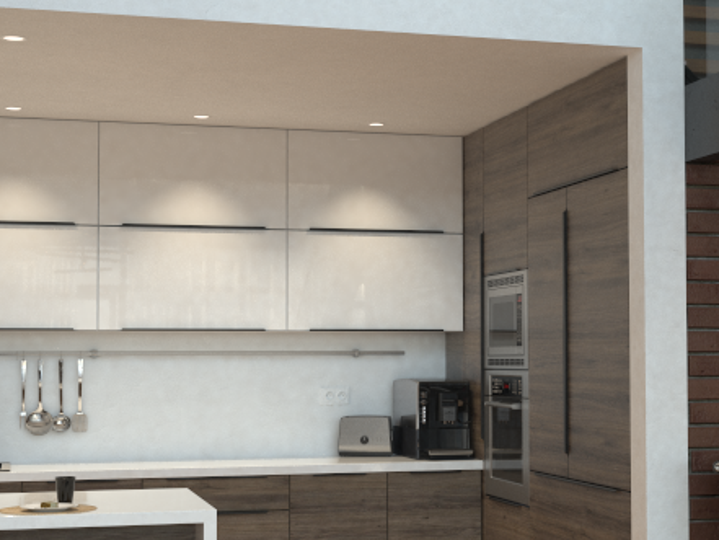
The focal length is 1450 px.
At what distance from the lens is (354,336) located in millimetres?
7164

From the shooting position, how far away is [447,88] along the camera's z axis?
5.80 m

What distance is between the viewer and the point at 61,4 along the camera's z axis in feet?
14.9

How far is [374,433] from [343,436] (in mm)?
151

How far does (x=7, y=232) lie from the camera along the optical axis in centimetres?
650

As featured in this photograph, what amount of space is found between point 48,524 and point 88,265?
2289 millimetres

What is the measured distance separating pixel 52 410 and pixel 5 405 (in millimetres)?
212

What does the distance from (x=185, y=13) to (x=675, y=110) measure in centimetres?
172

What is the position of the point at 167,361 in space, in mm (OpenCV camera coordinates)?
(-913, 436, 6947)

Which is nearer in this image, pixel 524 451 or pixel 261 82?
pixel 261 82

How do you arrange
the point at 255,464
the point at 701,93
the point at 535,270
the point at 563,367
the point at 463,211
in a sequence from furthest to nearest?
the point at 463,211 → the point at 255,464 → the point at 535,270 → the point at 563,367 → the point at 701,93

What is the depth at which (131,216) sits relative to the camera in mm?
6631

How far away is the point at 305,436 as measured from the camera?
7.08 metres

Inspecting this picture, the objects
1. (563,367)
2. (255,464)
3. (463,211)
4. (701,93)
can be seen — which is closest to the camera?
(701,93)

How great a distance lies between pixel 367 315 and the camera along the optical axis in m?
6.86

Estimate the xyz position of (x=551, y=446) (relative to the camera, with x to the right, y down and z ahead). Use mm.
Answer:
(777, 711, 5792)

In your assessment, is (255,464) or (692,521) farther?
(255,464)

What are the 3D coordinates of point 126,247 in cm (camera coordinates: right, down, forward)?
(-105, -10, 662)

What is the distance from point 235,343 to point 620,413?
244 cm

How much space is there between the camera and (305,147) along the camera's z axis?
6.83m

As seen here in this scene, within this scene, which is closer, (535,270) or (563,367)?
(563,367)

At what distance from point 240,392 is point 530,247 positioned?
1.75m

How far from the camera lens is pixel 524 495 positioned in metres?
6.10
